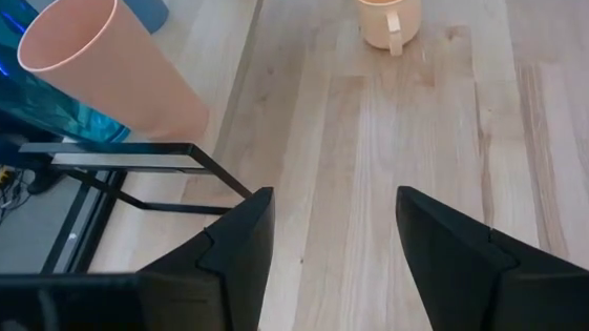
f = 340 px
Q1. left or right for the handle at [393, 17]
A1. Hmm, right.

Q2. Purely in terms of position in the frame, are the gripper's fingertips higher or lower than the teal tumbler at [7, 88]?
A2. In the frame, the gripper's fingertips appear lower than the teal tumbler at [7, 88].

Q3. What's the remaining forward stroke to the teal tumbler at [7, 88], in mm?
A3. The teal tumbler at [7, 88]: 157 millimetres.

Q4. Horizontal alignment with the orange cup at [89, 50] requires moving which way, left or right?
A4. It's left for the orange cup at [89, 50].

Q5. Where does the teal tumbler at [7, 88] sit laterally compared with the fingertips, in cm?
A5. Just about 24 centimetres left.

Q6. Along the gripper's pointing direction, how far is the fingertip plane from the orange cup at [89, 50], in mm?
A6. Something like 113 millimetres.

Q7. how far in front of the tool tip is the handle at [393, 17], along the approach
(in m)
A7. Around 0.34 metres forward.

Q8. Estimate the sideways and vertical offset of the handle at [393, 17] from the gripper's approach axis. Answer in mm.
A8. Move the gripper 94 millimetres right and 61 millimetres up.

